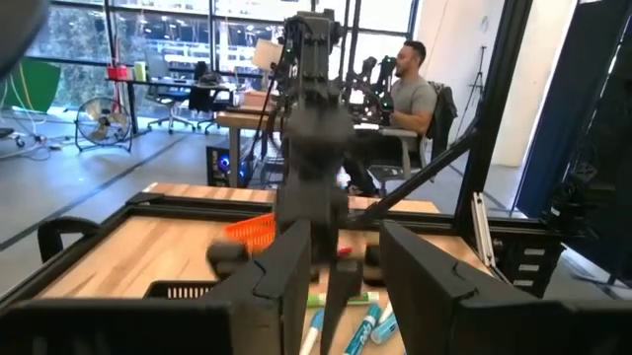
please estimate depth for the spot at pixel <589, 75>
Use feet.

around 7.2 ft

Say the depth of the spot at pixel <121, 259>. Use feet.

around 1.8 ft

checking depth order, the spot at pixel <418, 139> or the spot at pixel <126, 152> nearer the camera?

the spot at pixel <418, 139>

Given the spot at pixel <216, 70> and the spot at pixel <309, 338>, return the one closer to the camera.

the spot at pixel <309, 338>

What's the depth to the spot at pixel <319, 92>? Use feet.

around 1.0 ft

